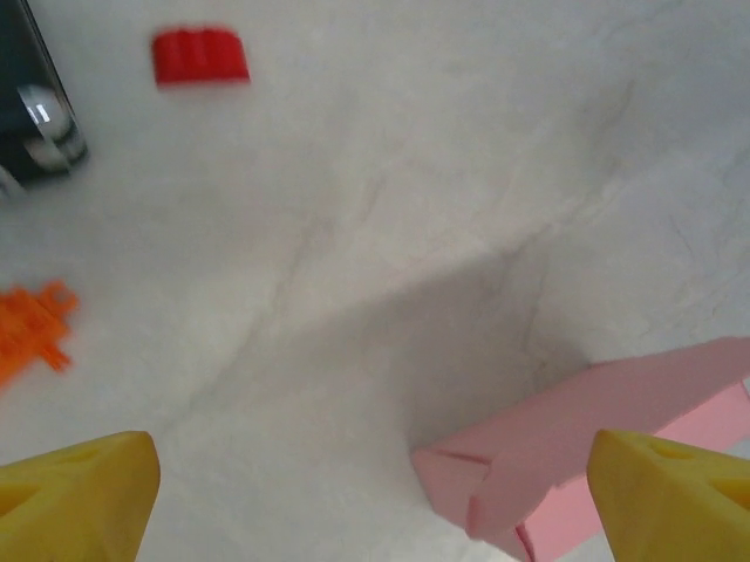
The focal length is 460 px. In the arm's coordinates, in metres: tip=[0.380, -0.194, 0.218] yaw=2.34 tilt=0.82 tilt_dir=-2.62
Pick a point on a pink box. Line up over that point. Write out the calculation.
Pink box: pixel (506, 479)
Where the gripper would land: (288, 449)
Gap right in the picture ≈ 0.077 m
Gap up in the picture ≈ -0.012 m
Picture right, in the arm's axes = (cos(yaw), sin(yaw)) = (cos(2.34), sin(2.34)) = (-0.696, 0.718)
Picture up, in the arm's axes = (-sin(yaw), cos(yaw)) = (-0.718, -0.696)
Move = gap right · picture right + gap up · picture up = 0.077 · (-0.696, 0.718) + (-0.012) · (-0.718, -0.696) = (-0.045, 0.064) m
Goal = tip + move = (0.380, -0.194) + (-0.045, 0.064) = (0.335, -0.130) m
Distance to move = √((-0.045)² + 0.064²) = 0.078 m
Lined up to begin with (within 0.02 m)? 0.078 ≥ 0.02, so no
